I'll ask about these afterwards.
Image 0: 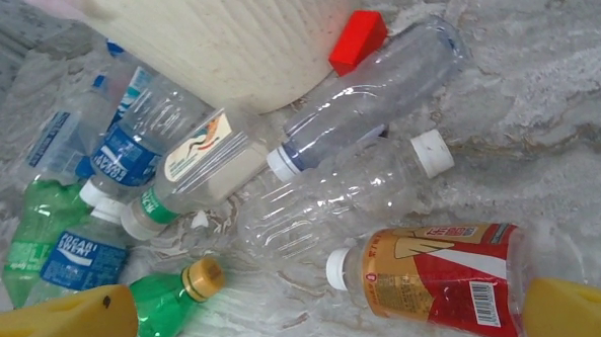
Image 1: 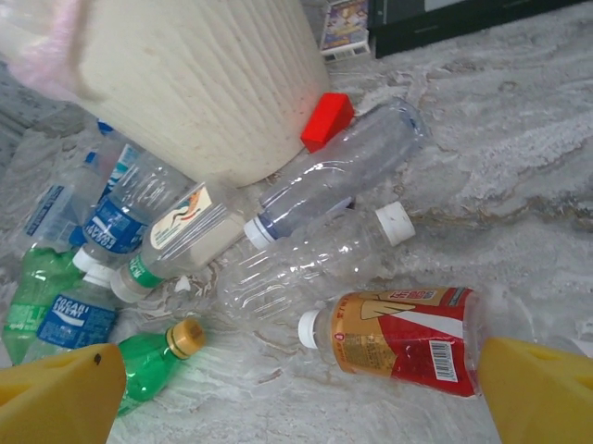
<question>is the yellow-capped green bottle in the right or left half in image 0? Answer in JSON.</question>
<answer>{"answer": "left"}</answer>
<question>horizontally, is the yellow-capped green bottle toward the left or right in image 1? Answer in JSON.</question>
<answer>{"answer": "left"}</answer>
